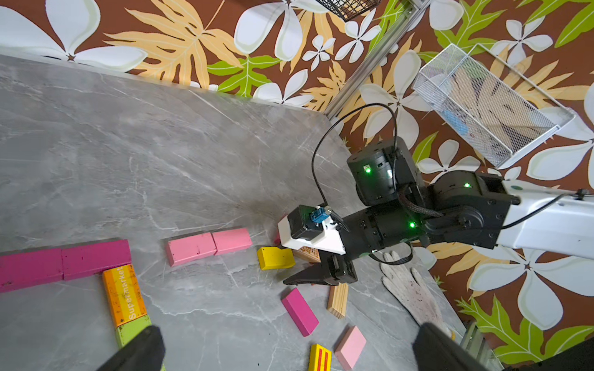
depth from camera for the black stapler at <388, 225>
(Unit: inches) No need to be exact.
No black stapler in view, so I can't say.
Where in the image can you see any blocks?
<300, 311>
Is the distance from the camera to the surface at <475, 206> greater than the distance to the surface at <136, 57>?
No.
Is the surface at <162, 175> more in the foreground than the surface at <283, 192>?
Yes.
